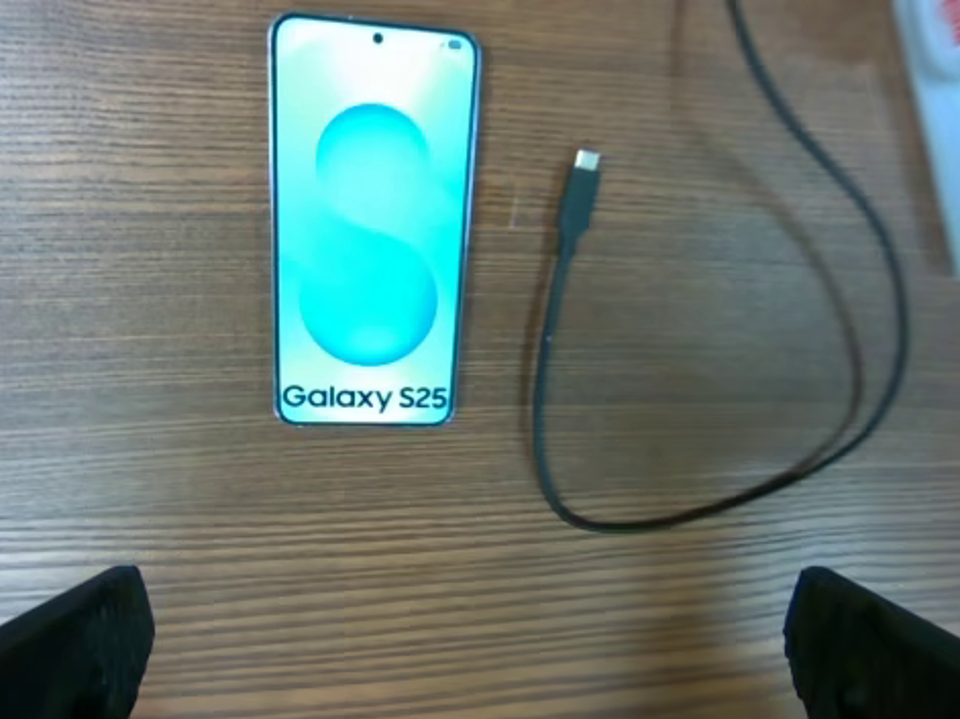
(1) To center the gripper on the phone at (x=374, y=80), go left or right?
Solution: left
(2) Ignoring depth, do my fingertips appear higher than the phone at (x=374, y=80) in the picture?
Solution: no
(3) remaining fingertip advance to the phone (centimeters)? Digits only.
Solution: 17.2
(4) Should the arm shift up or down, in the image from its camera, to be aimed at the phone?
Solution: up
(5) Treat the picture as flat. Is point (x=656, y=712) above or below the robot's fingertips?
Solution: below
